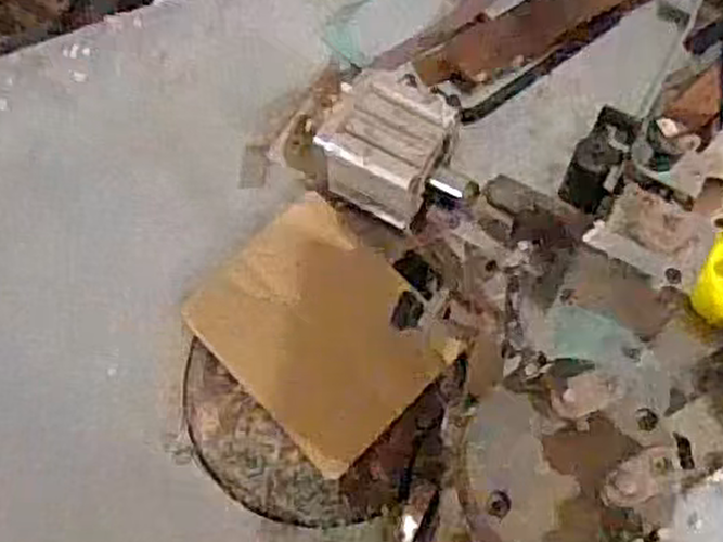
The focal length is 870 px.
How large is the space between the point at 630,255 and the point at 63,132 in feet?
1.512

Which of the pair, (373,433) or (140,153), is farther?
(140,153)

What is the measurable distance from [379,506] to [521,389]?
0.168 metres

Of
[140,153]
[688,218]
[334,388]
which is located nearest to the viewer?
[688,218]

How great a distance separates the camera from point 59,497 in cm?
60.0

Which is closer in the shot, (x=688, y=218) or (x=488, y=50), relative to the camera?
(x=688, y=218)

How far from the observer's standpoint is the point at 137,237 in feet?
2.218

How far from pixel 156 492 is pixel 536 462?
0.887 feet

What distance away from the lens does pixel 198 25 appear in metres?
0.744

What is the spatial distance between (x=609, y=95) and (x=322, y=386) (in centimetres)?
34.4

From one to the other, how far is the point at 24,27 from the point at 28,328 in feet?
3.439

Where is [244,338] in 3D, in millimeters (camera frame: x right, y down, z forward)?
(-84, 48, 638)

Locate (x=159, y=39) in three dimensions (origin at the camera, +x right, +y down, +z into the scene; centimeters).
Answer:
(-17.2, -19.8, 74.5)

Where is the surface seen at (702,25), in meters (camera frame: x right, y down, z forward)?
(0.302, -0.217, 0.742)

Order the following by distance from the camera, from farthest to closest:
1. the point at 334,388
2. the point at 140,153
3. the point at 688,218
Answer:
the point at 140,153
the point at 334,388
the point at 688,218

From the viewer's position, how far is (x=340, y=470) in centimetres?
60.4

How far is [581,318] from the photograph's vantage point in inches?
25.03

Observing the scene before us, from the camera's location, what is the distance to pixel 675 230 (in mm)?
564

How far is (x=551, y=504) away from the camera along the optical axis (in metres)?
0.460

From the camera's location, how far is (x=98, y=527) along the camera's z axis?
59.6 centimetres

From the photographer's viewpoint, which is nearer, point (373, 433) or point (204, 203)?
point (373, 433)

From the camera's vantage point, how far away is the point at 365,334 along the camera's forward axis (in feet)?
2.075

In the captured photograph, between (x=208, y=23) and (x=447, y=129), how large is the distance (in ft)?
0.826
